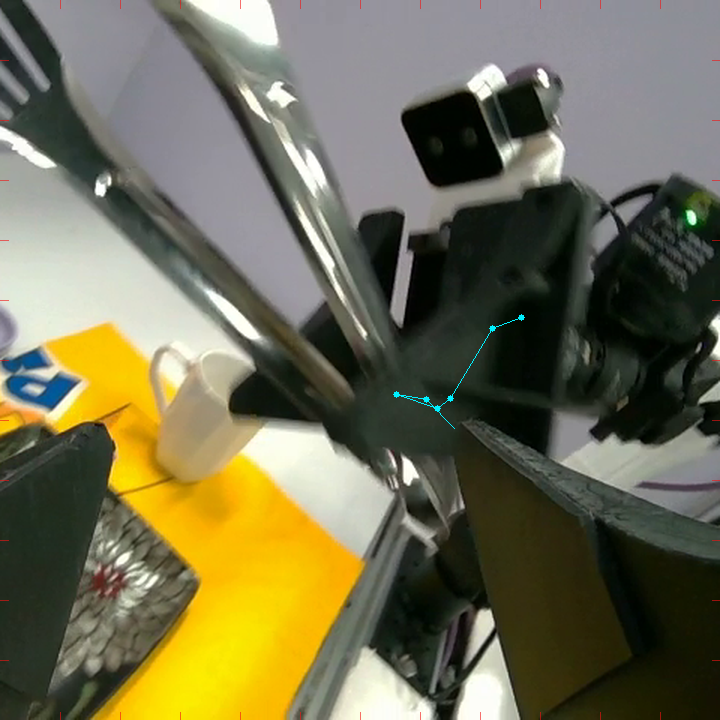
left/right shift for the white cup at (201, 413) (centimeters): 8.0 to the left
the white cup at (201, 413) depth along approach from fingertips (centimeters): 20.5
